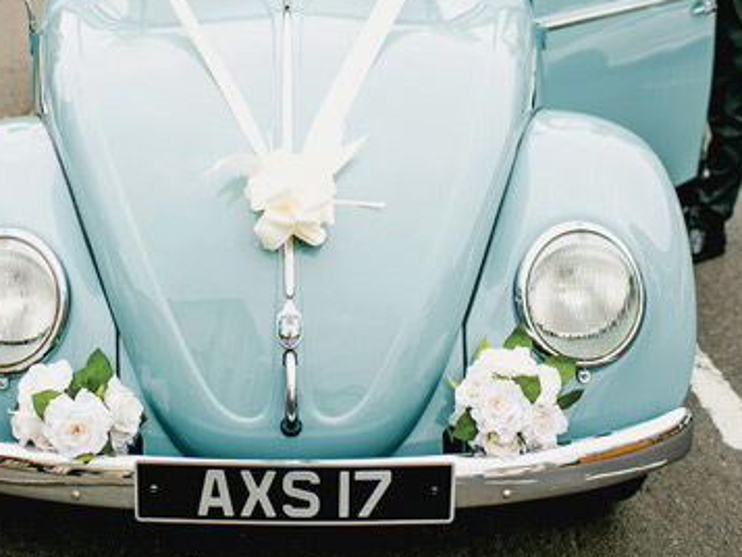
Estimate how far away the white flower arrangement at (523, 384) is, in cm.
238.3
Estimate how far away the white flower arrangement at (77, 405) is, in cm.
237.9
